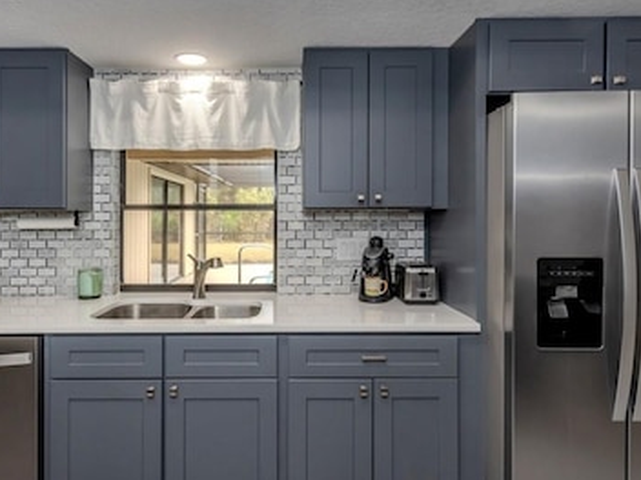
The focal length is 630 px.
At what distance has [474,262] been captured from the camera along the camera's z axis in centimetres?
279

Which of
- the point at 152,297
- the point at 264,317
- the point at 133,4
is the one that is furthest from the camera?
the point at 152,297

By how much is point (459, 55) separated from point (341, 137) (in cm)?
64

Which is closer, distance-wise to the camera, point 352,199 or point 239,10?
point 239,10

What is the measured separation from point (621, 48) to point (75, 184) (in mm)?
2546

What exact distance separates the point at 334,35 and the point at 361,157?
593 mm

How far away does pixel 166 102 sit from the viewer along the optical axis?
3.32 metres

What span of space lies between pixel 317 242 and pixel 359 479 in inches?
49.8

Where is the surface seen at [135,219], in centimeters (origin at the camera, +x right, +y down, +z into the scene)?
(-107, -12, 353)

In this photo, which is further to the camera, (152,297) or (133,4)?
(152,297)

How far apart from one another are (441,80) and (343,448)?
1.76 metres

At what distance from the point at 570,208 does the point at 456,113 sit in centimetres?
78

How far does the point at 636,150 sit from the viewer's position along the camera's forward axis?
8.01 feet

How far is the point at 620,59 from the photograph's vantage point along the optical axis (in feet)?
9.11

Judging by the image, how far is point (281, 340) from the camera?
2644 millimetres

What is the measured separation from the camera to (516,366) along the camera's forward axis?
2.47m

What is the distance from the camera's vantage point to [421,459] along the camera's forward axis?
2710mm

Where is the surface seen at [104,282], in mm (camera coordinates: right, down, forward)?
(-1187, 235, 3354)

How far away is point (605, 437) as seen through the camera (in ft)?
8.13

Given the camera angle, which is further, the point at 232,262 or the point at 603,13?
the point at 232,262

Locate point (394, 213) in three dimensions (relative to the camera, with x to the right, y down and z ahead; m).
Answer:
(0.38, -0.14, 3.46)

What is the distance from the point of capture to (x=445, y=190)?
313 centimetres

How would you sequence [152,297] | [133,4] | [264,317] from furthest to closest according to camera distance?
[152,297]
[264,317]
[133,4]
